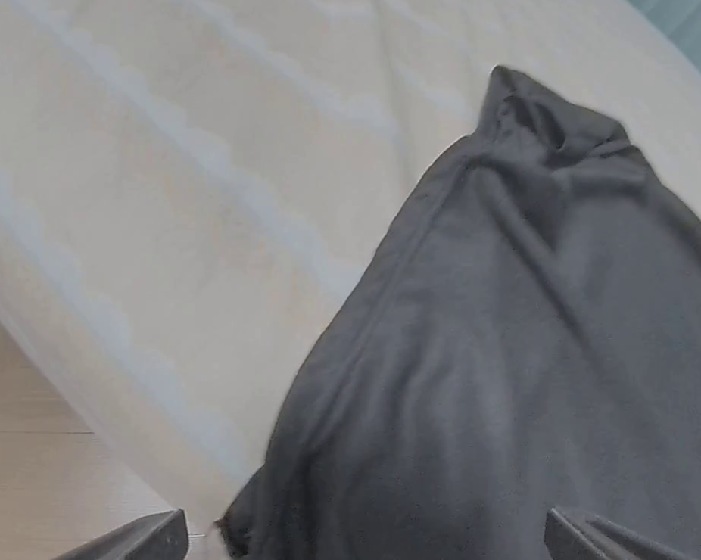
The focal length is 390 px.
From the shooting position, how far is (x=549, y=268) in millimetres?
178

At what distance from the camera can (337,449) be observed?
12.6 cm

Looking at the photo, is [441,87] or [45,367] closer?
[45,367]

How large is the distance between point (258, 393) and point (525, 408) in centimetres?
10.8

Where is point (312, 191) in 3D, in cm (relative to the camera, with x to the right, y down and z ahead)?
(-1.7, -3.9, 17.1)

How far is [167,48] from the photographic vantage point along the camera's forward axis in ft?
0.617

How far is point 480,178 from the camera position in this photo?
195mm

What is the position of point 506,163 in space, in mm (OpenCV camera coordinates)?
(82, -63, 199)

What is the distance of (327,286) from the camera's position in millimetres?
153

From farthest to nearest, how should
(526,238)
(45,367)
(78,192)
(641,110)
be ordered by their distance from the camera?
(641,110) → (526,238) → (78,192) → (45,367)

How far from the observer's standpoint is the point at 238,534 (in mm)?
116

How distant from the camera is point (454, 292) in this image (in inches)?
6.47

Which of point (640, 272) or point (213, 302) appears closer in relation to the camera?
point (213, 302)

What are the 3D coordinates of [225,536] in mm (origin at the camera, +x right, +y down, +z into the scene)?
(-45, 88, 116)

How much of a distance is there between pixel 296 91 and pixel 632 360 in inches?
9.02

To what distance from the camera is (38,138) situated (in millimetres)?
145

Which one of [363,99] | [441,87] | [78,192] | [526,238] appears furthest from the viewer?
[441,87]

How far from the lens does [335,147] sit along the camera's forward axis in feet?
0.613

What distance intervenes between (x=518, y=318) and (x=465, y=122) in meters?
0.132

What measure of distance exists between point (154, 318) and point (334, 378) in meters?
0.068

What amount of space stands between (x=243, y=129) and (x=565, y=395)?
0.630 feet

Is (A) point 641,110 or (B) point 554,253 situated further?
(A) point 641,110

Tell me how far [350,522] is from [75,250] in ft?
0.464
